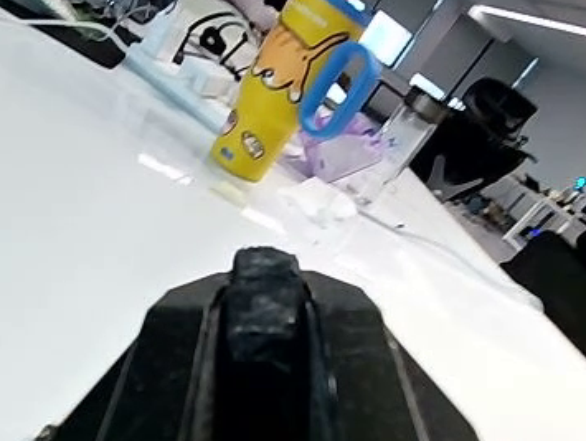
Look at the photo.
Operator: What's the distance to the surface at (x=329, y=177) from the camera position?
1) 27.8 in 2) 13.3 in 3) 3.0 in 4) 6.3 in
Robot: 1
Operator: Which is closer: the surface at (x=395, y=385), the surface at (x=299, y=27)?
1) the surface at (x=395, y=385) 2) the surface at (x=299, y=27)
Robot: 1
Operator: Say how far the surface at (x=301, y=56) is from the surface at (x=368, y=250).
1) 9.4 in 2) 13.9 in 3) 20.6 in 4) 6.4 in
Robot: 1
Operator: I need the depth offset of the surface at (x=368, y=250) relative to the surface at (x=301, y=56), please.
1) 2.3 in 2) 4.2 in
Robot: 2
